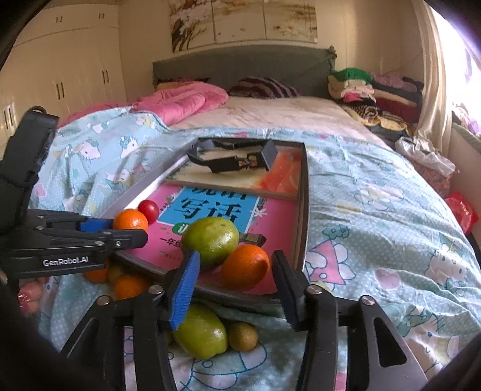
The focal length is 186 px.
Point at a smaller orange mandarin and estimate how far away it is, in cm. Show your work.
Location: (245, 265)
Opposite edges: (227, 257), (260, 282)
Apparent size = sqrt((260 - 227)^2 + (282 - 257)^2) = 41 px
Real size: about 2.9 cm
Depth = focal length * real size / apparent size = 186 * 2.9 / 41 = 13.2 cm
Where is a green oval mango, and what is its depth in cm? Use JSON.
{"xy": [210, 242], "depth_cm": 14.2}
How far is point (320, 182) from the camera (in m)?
0.262
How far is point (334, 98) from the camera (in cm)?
133.8
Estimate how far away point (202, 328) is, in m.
0.105
